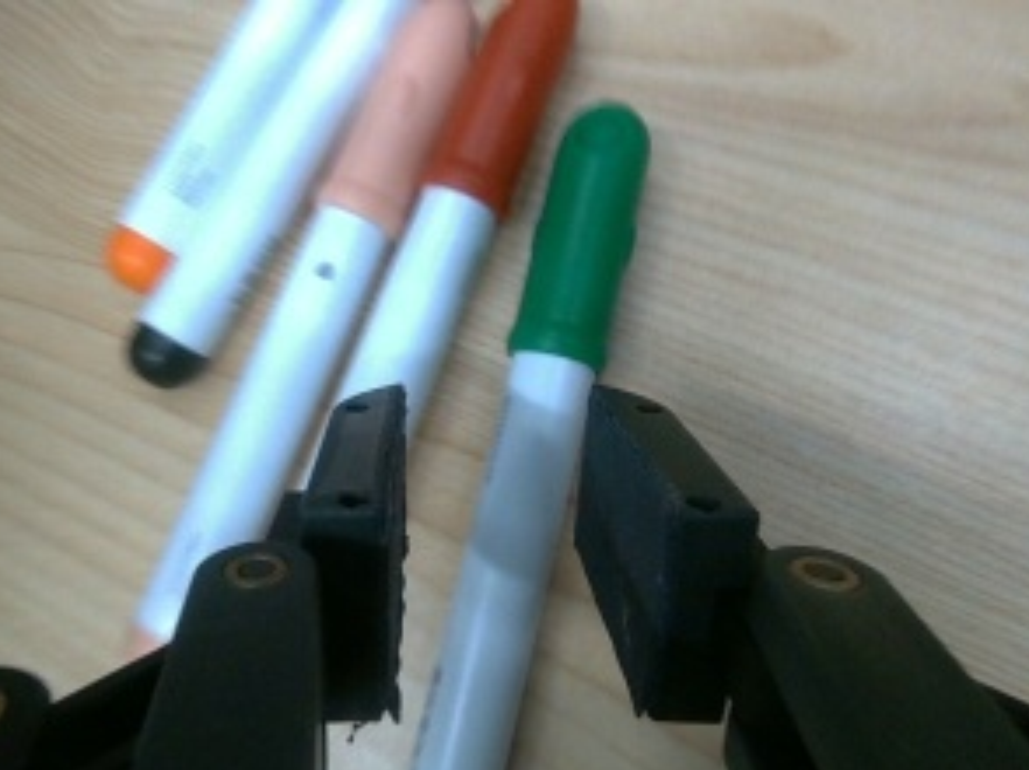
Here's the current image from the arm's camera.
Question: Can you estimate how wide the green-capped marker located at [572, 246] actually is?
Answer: 0.016 metres wide.

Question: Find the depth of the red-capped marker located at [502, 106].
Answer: About 0.133 metres.

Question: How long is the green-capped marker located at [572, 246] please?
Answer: Maybe 0.045 metres.

